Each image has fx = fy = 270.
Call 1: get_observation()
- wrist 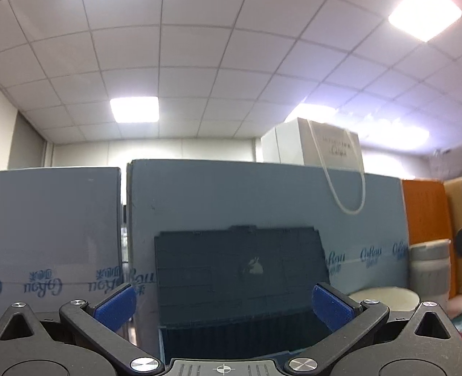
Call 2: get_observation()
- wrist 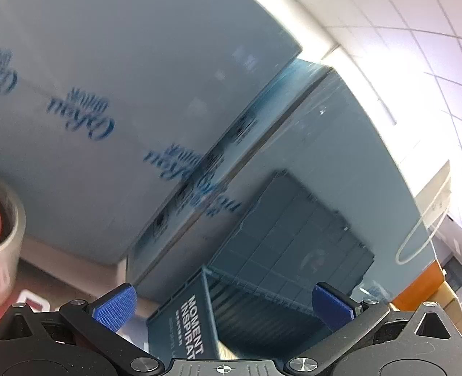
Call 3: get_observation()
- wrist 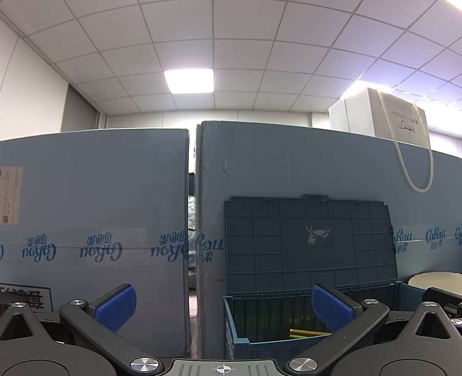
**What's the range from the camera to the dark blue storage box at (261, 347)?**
13.8 cm

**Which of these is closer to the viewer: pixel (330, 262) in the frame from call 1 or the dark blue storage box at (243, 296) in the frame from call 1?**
the dark blue storage box at (243, 296) in the frame from call 1

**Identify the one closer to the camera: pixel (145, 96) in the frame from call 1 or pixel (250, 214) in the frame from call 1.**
pixel (250, 214) in the frame from call 1

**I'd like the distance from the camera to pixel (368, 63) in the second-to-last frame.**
317.0 cm

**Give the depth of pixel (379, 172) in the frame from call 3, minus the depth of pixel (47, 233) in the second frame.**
10.4 cm

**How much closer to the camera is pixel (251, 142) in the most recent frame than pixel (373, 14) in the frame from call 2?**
179.5 cm

